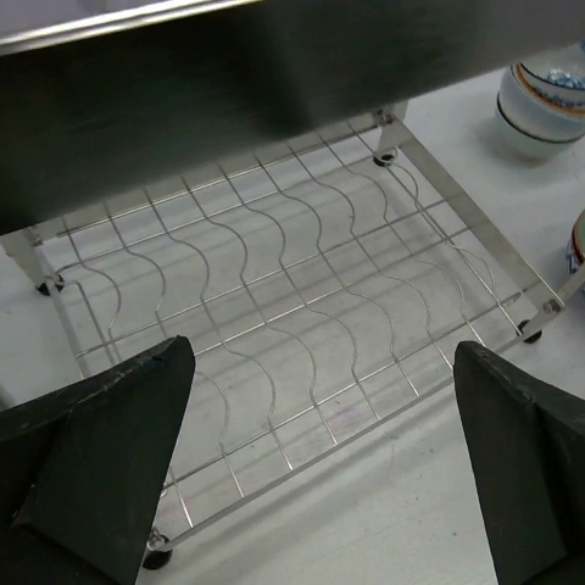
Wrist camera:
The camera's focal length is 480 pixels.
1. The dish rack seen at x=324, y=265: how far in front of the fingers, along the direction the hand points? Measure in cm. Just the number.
25.2
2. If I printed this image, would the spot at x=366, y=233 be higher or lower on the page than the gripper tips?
higher
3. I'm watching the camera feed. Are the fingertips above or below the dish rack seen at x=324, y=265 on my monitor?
below
